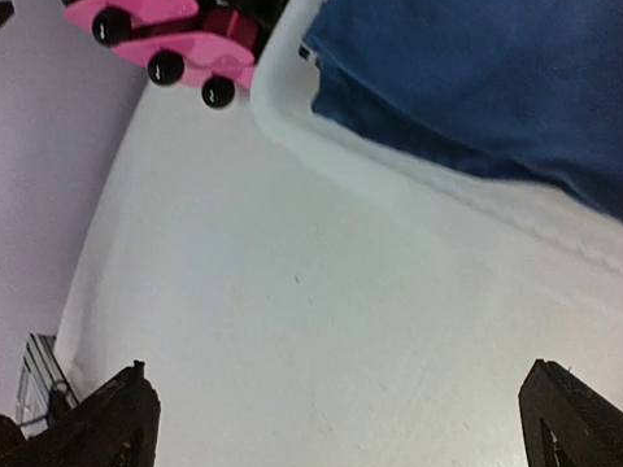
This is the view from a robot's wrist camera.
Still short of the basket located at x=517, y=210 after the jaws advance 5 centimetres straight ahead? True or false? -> True.
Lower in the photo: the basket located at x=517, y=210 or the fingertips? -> The fingertips.
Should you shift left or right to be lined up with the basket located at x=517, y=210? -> Right.
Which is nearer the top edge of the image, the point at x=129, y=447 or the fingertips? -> The fingertips.
